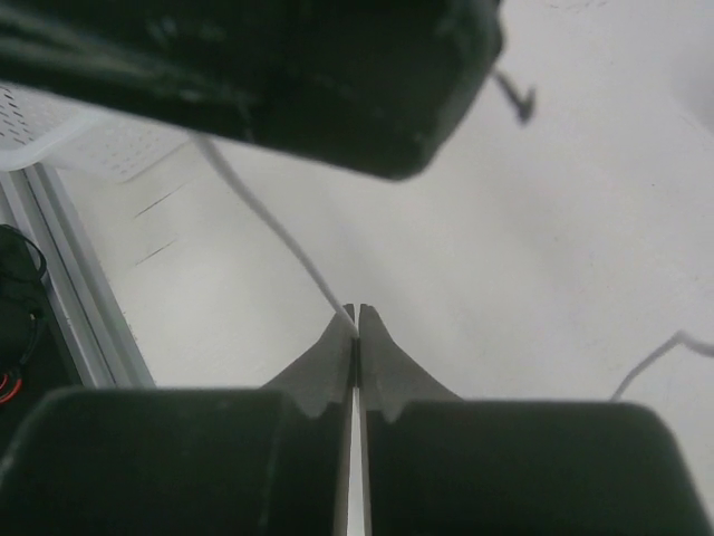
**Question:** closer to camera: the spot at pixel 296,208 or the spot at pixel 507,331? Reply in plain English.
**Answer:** The spot at pixel 507,331 is closer to the camera.

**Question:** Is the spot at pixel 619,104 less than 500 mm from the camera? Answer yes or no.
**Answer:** yes

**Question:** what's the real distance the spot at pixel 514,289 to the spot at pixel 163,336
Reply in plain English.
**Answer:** It comes to 265 mm.

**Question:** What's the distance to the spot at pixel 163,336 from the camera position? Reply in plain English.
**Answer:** Looks like 332 mm.

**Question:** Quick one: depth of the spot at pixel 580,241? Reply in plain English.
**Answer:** About 316 mm.

